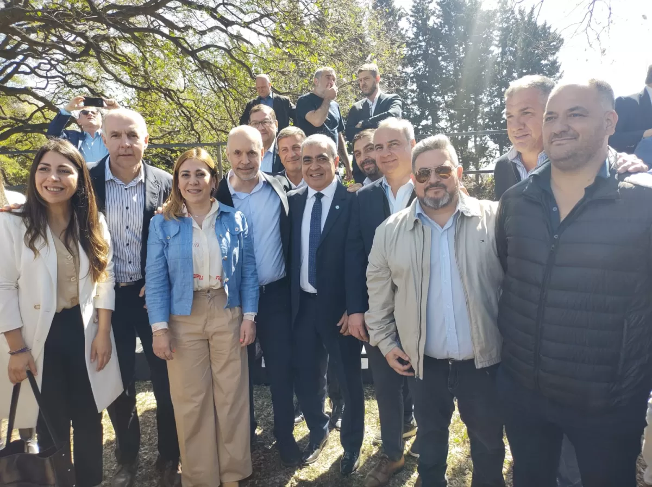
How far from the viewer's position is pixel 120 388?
2727mm

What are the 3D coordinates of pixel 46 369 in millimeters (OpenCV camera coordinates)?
(-1652, 746, 2422)

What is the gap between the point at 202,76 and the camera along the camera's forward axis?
9555 mm

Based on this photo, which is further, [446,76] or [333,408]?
[446,76]

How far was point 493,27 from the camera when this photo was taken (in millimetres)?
28500

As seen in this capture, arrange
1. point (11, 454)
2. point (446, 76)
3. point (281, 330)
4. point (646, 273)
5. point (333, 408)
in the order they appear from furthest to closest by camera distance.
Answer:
1. point (446, 76)
2. point (333, 408)
3. point (281, 330)
4. point (11, 454)
5. point (646, 273)

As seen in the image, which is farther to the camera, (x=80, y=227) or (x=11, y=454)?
(x=80, y=227)

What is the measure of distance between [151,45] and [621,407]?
10.5 metres

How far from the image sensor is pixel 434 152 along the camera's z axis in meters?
2.27

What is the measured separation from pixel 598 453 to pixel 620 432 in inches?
5.0

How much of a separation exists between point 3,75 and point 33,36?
135 cm

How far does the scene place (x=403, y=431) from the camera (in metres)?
3.19

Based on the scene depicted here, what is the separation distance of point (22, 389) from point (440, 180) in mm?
2655

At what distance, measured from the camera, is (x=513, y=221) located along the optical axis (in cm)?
199

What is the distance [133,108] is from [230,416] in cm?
940

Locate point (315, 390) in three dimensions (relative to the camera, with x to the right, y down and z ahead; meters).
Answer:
(-0.08, 1.10, 3.05)

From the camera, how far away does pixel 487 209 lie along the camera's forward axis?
230 cm

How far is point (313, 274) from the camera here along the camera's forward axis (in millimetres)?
2914

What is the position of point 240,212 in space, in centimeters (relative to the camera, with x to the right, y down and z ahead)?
(-59, -21, 283)

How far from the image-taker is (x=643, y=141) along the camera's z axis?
341cm

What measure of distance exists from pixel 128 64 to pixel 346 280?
909cm

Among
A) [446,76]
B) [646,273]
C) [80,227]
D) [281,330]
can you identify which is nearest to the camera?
[646,273]

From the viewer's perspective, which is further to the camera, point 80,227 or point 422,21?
point 422,21
